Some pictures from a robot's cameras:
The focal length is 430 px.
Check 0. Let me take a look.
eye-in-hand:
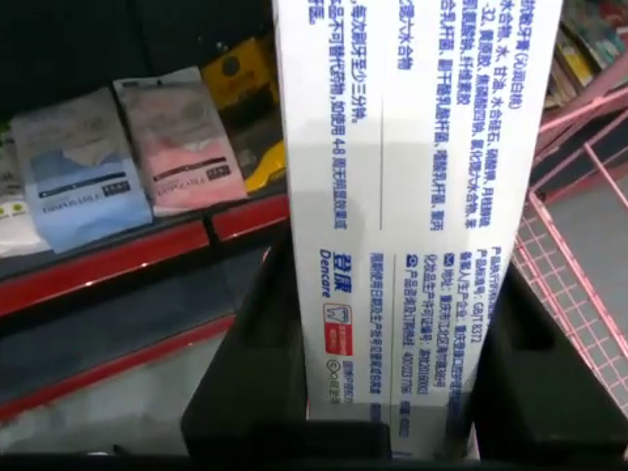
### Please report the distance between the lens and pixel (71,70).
60.4 centimetres

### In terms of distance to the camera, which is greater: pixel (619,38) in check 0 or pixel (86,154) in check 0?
pixel (619,38) in check 0

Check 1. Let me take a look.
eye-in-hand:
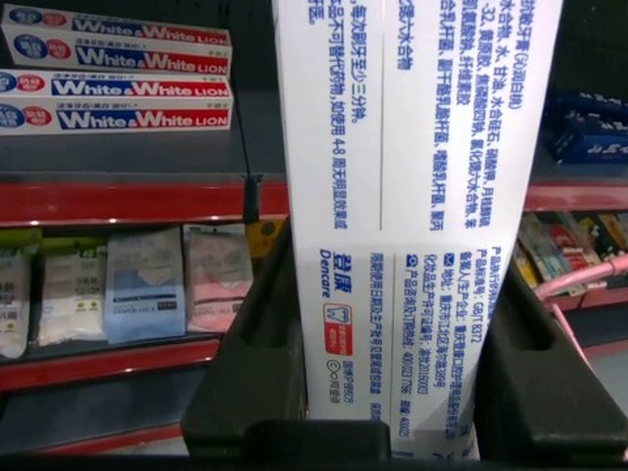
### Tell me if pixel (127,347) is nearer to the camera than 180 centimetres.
yes

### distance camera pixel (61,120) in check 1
40.0 centimetres

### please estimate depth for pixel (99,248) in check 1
79.3 centimetres

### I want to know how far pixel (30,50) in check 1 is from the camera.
44.6 centimetres

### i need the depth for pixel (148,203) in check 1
40.9 centimetres

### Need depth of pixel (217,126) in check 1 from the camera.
45.9 centimetres

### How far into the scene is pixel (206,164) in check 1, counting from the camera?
42.6 centimetres

